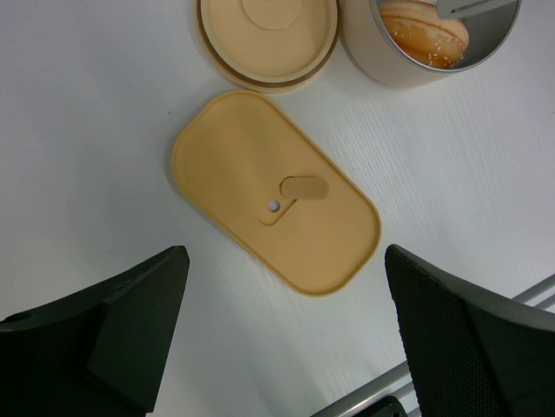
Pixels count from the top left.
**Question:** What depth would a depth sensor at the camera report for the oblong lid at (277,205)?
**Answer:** About 11.3in.

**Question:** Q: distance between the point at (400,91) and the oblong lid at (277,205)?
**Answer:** About 5.8in.

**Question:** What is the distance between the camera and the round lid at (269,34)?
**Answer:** About 10.5in.

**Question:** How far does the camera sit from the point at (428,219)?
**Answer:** About 12.5in.

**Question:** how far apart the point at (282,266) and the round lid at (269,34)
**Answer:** About 7.4in.

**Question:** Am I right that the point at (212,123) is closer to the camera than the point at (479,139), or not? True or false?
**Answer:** True.

